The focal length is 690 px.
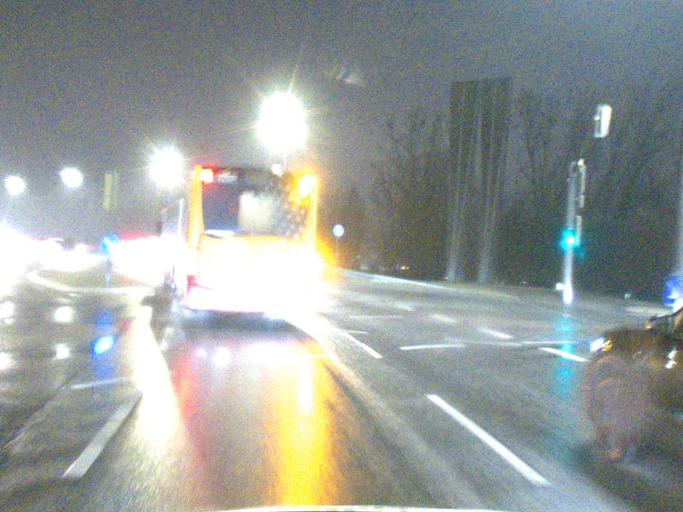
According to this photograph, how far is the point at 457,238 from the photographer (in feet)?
140

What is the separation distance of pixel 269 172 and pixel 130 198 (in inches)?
394

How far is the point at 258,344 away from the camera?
1266 cm

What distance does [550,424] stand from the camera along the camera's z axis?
21.8ft

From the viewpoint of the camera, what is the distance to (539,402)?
7651 mm

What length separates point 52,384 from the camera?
24.7ft

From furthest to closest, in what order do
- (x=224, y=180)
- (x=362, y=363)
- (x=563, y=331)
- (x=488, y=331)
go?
(x=563, y=331) → (x=488, y=331) → (x=224, y=180) → (x=362, y=363)

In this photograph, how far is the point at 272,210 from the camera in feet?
42.2

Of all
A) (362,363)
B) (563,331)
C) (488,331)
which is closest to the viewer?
(362,363)

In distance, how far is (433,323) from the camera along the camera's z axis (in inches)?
648

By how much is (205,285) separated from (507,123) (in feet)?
108

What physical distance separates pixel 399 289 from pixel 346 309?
11.0 m

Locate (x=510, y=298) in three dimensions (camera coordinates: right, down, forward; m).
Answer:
(6.75, 1.63, 27.76)

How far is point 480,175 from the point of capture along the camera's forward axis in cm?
4215

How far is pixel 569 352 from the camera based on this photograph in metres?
11.7

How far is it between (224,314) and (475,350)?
4585mm

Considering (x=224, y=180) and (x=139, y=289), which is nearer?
(x=224, y=180)

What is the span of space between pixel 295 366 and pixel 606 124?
13.8 m

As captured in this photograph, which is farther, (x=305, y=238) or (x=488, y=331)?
(x=488, y=331)

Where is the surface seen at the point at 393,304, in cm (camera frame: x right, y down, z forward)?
(160, 143, 2138)

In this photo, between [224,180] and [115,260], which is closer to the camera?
[224,180]

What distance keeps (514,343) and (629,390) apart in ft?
25.0

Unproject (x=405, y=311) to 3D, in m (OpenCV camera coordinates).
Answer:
(1.75, 1.45, 18.89)
